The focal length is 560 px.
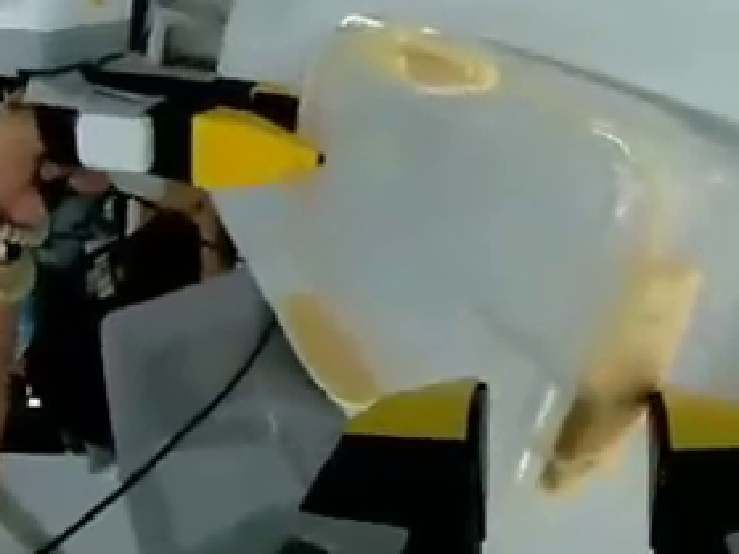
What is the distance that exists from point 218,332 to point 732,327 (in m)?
0.45

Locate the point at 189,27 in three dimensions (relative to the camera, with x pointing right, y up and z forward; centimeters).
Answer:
(-78.7, 92.1, 204.0)

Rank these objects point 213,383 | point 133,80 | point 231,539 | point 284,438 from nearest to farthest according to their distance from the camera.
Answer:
point 133,80 → point 231,539 → point 284,438 → point 213,383

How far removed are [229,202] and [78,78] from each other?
0.41 meters

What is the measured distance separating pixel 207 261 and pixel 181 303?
0.43 metres

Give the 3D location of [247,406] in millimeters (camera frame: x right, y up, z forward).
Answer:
(-104, -108, 449)

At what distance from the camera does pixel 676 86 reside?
154mm

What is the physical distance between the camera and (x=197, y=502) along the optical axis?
39.2cm

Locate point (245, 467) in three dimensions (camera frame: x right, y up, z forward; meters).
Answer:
(-0.103, -0.146, 0.409)

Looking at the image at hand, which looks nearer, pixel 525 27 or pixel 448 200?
pixel 525 27

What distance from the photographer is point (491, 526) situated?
25.6 cm

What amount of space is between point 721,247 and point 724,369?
40mm

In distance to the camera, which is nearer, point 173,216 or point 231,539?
point 231,539

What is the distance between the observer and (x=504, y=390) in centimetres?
22.5

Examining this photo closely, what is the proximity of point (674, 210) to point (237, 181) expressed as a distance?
0.511 ft

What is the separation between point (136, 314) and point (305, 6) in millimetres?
336

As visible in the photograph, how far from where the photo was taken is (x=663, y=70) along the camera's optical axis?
0.16 m

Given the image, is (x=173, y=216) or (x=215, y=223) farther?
(x=173, y=216)

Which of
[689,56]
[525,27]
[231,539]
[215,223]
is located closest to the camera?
[689,56]

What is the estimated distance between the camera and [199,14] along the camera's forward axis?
2.08 meters

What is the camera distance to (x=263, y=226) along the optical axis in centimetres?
51.8

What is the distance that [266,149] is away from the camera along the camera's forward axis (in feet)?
0.67

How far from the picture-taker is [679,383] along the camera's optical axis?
0.16 metres
